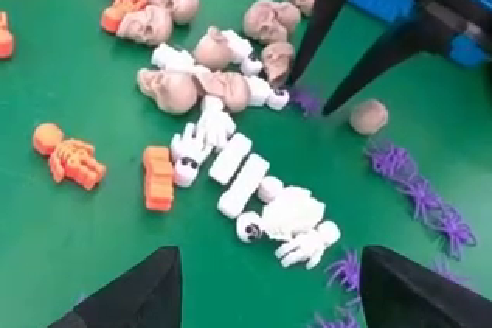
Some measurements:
**Question:** Moving the small purple spider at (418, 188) horizontally to reach the cream skull figurine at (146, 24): right or left?
**Answer:** left

**Question:** Ignoring left and right, is the cream skull figurine up or down from the small purple spider in the picture?
**Answer:** up

**Question:** Is the cream skull figurine over 50 millimeters across? (Y/N)
**Answer:** N

